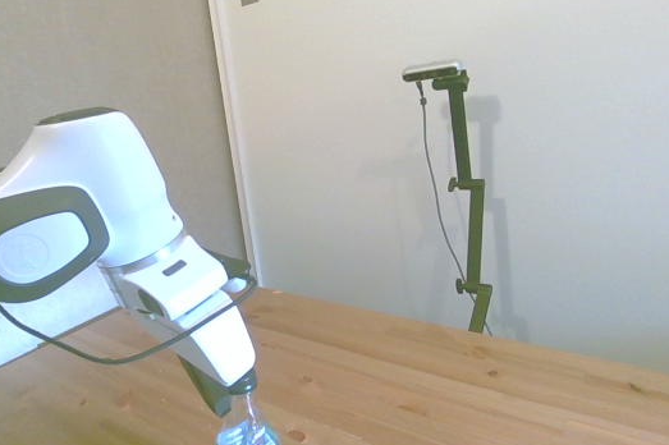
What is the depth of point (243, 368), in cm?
43.9
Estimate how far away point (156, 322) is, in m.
0.514
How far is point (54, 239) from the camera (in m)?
0.380
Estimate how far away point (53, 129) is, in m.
0.395
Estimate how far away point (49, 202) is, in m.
0.377
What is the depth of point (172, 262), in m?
0.442
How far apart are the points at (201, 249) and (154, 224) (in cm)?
5.0
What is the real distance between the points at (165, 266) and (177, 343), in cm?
9.4
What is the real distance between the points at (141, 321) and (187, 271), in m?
0.167
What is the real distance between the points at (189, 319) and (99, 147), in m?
0.157
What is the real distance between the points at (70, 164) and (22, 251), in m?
0.076
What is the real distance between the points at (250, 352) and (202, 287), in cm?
7.4
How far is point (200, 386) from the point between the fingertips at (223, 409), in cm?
4.3
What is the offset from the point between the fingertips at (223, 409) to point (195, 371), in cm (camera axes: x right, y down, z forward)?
-2.6, -5.3, -3.4
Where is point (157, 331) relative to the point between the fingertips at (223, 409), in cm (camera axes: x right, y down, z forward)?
-6.5, -9.2, -2.7
